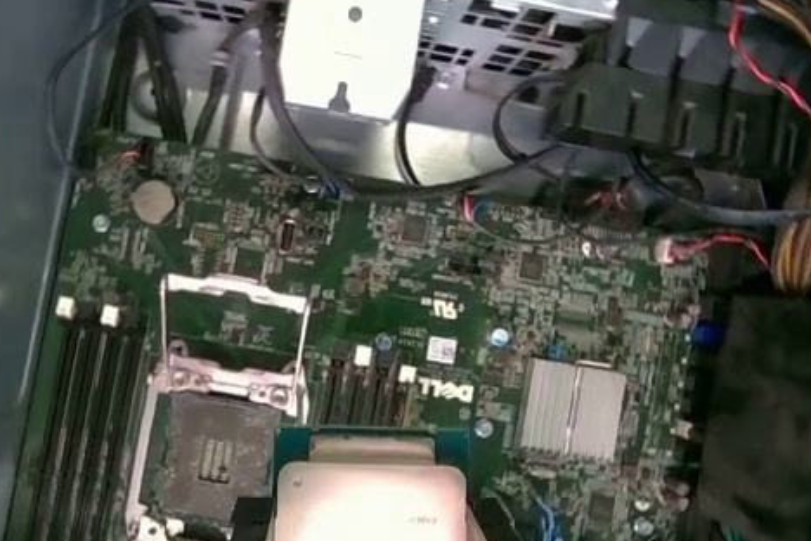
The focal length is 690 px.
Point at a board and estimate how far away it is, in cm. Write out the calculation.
Location: (447, 321)
Opposite edges: (38, 362), (673, 464)
Apparent span = √((673 − 38)² + (464 − 362)²) = 643 px
Physical span ≈ 30.3 cm
Depth = focal length × physical span / apparent span = 690 × 30.3 / 643 = 32.5 cm
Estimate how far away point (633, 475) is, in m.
0.323
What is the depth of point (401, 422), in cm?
32.3
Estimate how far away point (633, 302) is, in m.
0.327
